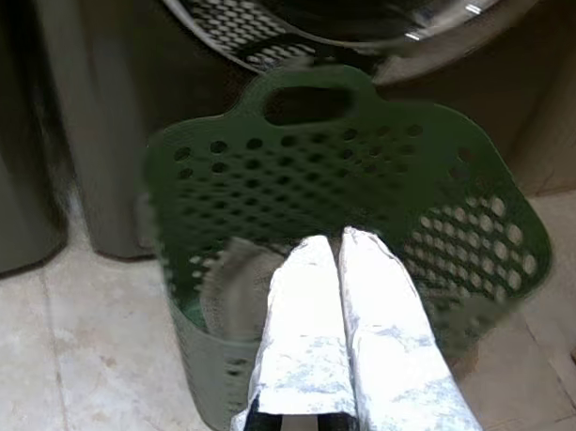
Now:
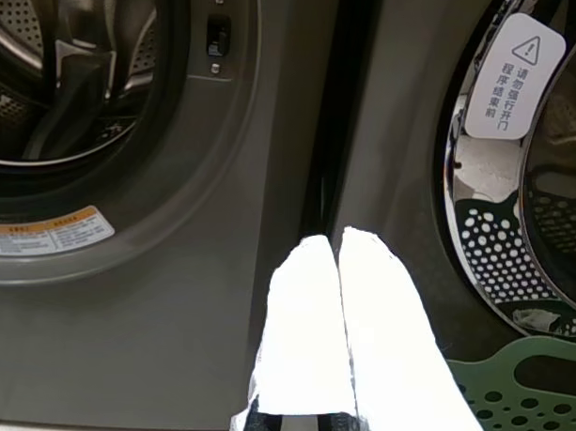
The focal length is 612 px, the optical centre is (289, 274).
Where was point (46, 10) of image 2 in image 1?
out of view
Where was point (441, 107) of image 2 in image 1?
out of view
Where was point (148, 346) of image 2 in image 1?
out of view
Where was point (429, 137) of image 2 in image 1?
out of view
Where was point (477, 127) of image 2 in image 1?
out of view
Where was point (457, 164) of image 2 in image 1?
out of view
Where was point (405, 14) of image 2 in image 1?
out of view
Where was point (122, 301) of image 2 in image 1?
out of view
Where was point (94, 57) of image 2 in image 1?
out of view
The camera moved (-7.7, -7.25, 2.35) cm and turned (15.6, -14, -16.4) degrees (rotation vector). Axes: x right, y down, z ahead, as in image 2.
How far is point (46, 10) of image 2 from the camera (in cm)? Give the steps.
Match in image 1: out of view, so can't triangulate
Depth by eye ≈ 98.7 cm
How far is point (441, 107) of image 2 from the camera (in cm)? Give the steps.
Match in image 1: out of view, so can't triangulate
Depth by eye ≈ 50.8 cm
